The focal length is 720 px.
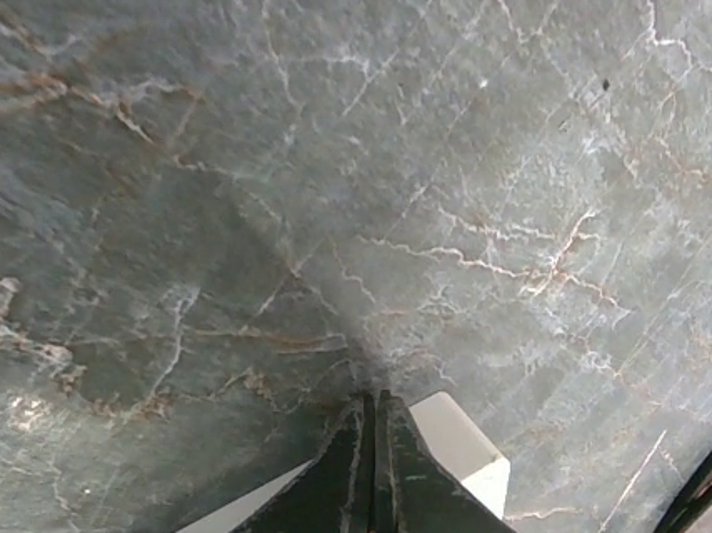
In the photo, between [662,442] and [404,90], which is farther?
[662,442]

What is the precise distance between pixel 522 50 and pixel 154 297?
6.8 cm

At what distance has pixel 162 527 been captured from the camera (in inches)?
5.40

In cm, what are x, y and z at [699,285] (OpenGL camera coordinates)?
(9.9, -0.6, -20.3)

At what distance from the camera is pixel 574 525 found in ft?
0.899

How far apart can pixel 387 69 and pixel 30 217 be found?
5.1 centimetres

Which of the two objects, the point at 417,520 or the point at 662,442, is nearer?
the point at 417,520

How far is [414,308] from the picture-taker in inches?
5.46

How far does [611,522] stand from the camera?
11.86 inches

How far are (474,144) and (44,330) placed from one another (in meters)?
0.072

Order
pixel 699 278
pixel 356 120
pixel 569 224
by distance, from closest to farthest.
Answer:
pixel 356 120 < pixel 569 224 < pixel 699 278

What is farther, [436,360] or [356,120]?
[436,360]

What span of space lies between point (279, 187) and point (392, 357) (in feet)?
0.172

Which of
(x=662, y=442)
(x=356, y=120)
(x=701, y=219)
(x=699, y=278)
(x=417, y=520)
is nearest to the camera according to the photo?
(x=417, y=520)

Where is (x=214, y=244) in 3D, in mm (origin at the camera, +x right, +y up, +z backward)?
(-20, 3, -105)

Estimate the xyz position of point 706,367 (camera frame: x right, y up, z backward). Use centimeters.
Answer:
(12.3, -3.6, -24.7)

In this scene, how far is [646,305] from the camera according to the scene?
192mm

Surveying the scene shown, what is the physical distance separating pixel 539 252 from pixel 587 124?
29 millimetres

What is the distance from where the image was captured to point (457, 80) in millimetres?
111

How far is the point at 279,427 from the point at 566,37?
0.282ft

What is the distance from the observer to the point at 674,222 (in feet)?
0.568

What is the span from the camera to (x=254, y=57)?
0.092 metres

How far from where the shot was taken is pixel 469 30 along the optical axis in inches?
4.23
